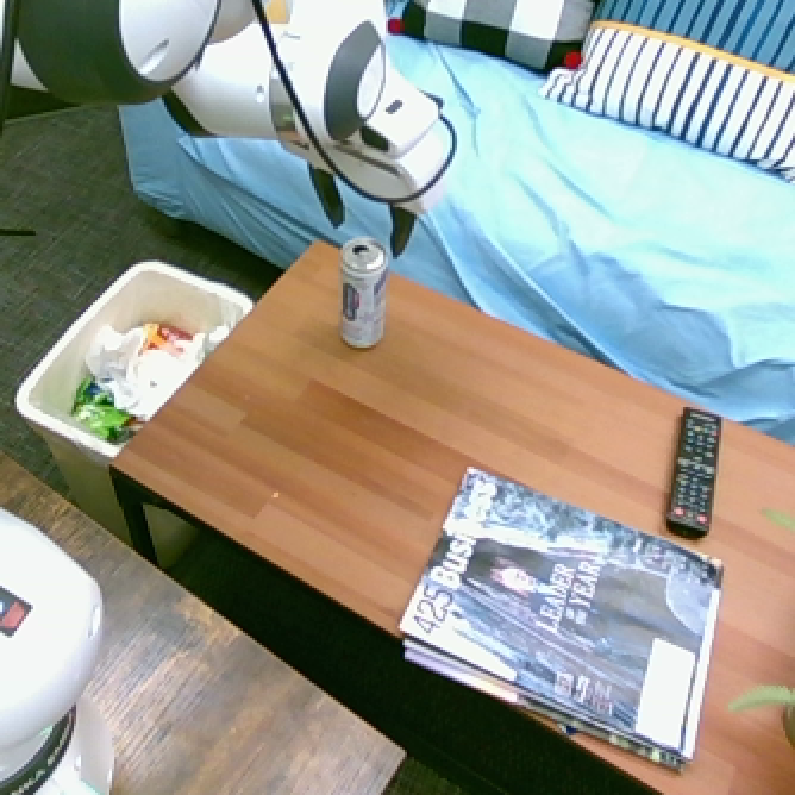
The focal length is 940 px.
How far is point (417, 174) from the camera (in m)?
0.87
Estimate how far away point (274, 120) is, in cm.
76.7
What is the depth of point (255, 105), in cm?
76.3
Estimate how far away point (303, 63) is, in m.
0.74
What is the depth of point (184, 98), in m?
0.77
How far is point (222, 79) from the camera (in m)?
0.76
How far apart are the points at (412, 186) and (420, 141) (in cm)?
4.2
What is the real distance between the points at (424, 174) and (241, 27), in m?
0.34
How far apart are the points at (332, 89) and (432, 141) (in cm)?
17.0
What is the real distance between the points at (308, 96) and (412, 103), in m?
0.16
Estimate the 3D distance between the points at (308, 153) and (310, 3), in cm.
24.2
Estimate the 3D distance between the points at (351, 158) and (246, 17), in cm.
38.2
